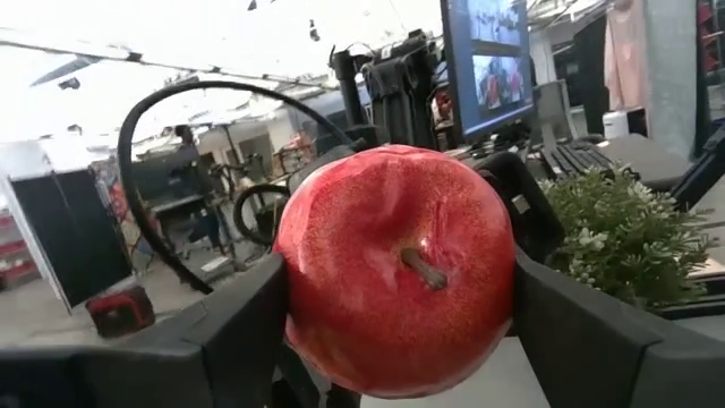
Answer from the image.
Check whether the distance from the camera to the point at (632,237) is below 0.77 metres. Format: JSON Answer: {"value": true}
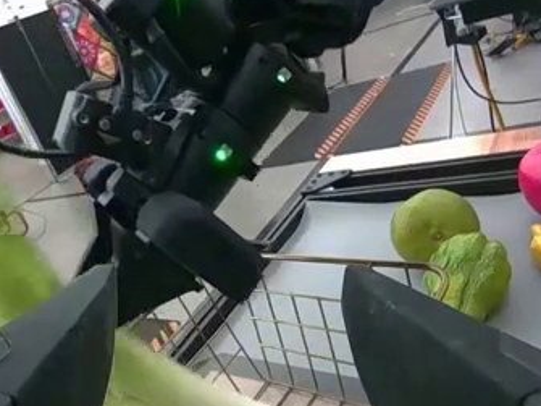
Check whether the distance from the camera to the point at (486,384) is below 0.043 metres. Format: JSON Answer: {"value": false}
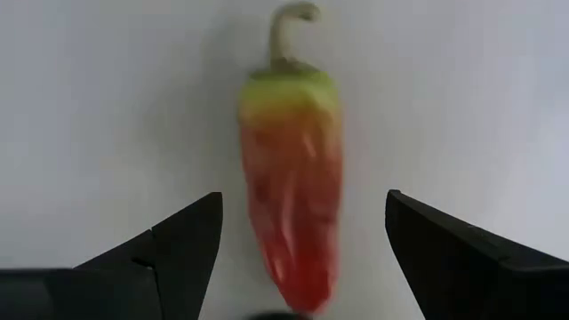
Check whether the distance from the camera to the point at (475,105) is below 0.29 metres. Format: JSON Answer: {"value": true}
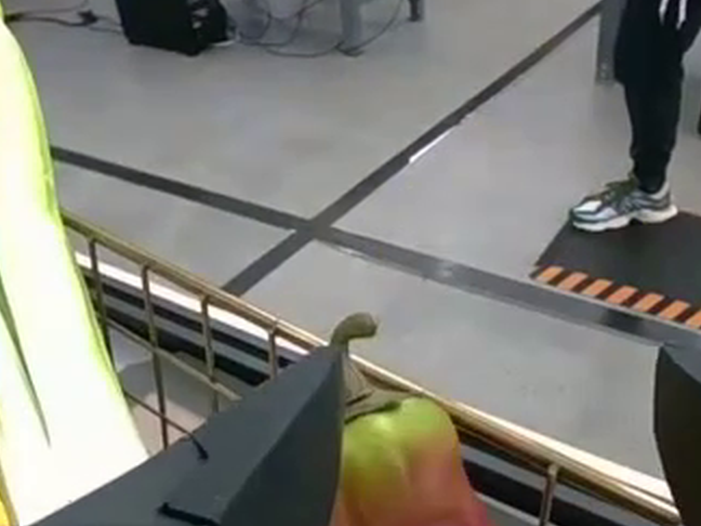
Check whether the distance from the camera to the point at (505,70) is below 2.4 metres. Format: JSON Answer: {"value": false}
